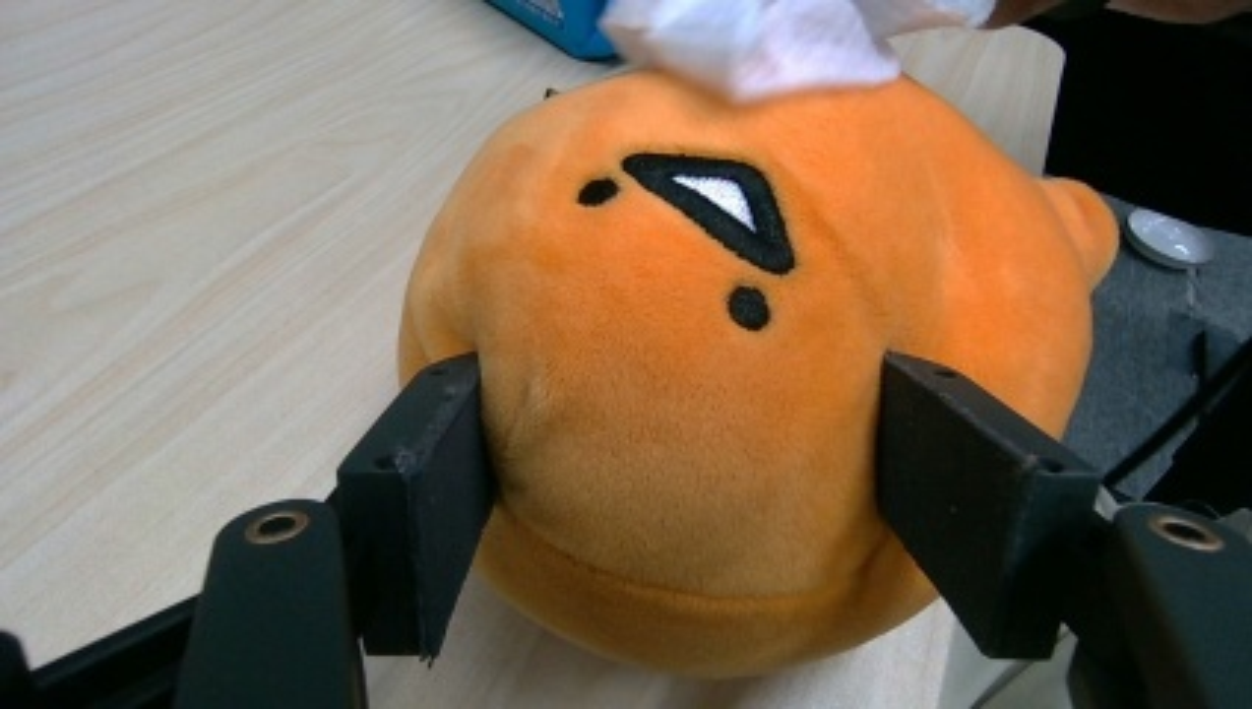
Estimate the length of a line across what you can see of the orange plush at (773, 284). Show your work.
Real size ≈ 10.4 cm
Edges: (558, 634), (901, 79)
Apparent size = sqrt((901 - 558)^2 + (634 - 79)^2) = 652 px
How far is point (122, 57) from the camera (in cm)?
26.5
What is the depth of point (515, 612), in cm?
14.1
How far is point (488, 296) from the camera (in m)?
0.09
